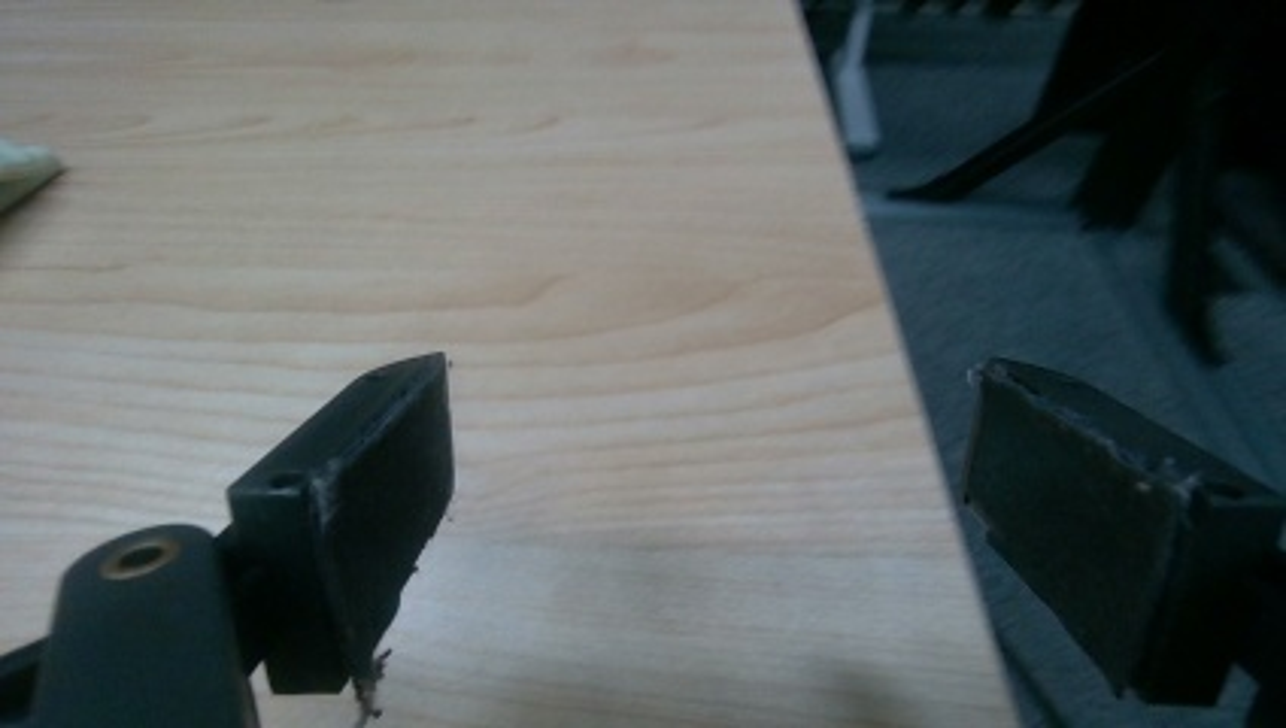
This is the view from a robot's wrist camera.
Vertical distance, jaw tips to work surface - 3.8 cm
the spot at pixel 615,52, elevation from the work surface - 0.0 cm
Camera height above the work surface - 12.5 cm
